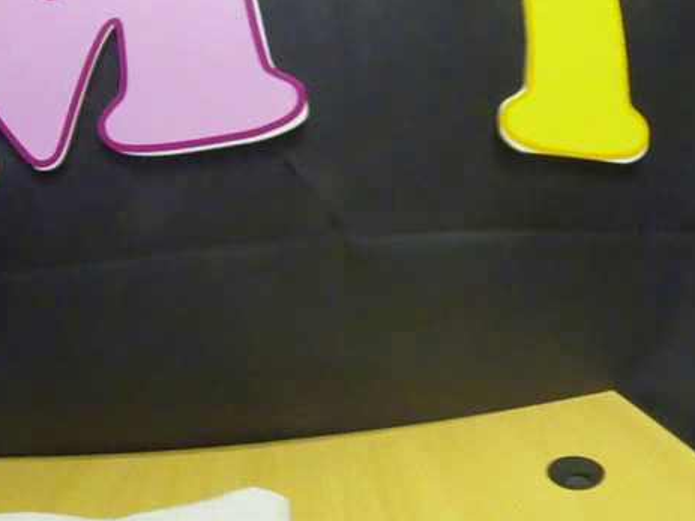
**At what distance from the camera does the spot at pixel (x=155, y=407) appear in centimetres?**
42.7

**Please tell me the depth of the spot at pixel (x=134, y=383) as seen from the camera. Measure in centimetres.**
41.3

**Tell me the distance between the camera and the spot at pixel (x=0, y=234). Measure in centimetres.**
33.8

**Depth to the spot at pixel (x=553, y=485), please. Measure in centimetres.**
36.4

